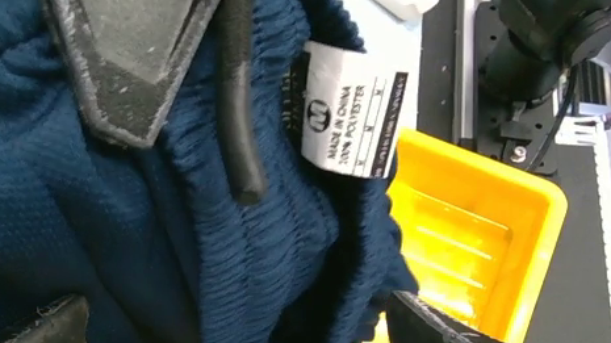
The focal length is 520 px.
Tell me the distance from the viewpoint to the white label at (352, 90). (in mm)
About 123mm
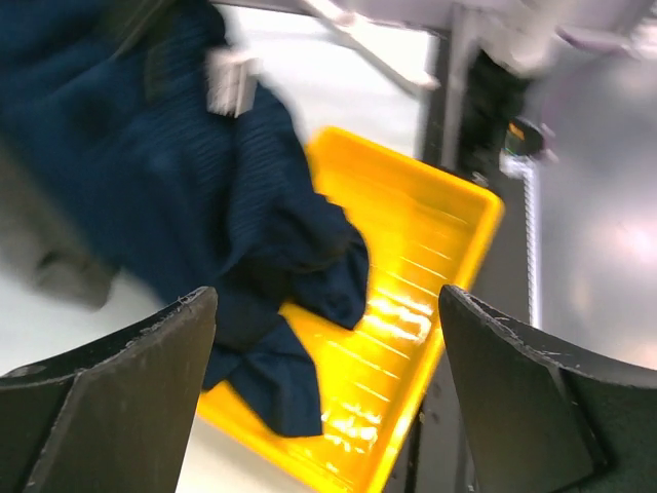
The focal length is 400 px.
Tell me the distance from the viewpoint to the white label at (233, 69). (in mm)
About 214mm
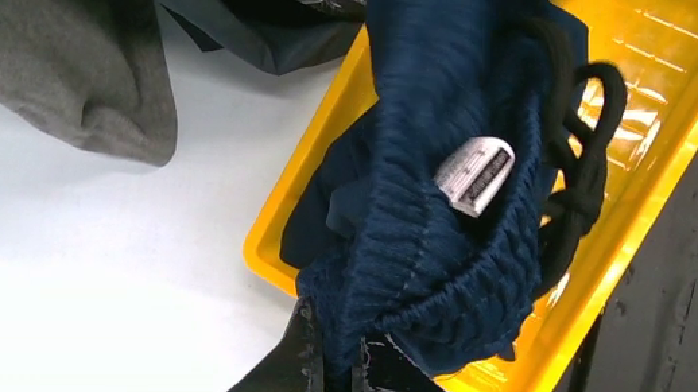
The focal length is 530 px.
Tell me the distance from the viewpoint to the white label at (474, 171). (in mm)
About 137mm
